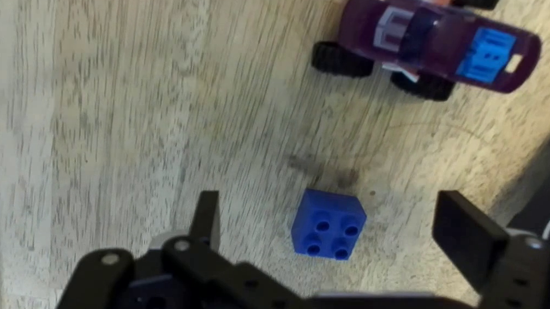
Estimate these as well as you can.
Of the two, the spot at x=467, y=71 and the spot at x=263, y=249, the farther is the spot at x=263, y=249.
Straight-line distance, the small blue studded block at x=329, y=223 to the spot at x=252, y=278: 12.4 cm.
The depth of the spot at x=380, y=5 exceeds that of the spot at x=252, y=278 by 5.1 cm.
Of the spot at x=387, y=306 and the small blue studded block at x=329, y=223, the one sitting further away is the small blue studded block at x=329, y=223.
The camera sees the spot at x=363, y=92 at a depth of 20.4 cm.
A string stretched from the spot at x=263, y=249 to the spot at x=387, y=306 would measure 15.7 cm.
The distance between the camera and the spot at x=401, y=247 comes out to 25.6 cm.
